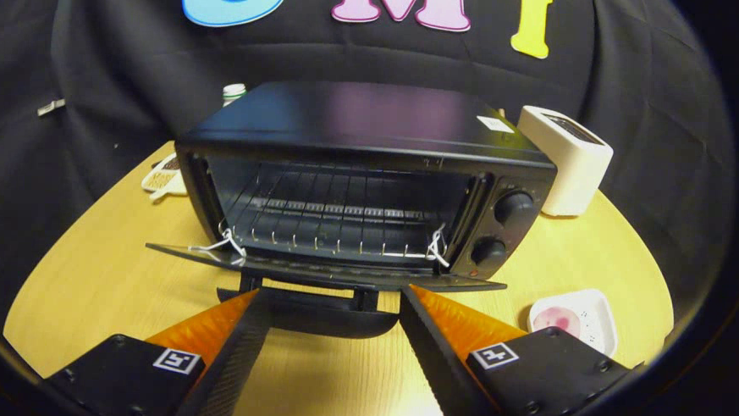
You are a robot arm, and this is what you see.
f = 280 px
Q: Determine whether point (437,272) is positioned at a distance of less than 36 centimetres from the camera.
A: yes
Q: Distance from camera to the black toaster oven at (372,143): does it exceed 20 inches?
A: no
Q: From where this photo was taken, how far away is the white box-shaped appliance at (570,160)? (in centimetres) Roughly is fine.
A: approximately 37 centimetres
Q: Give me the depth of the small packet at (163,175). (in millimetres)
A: approximately 419 millimetres
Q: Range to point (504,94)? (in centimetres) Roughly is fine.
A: approximately 71 centimetres
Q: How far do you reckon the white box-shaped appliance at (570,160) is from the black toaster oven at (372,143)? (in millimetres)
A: approximately 381 millimetres
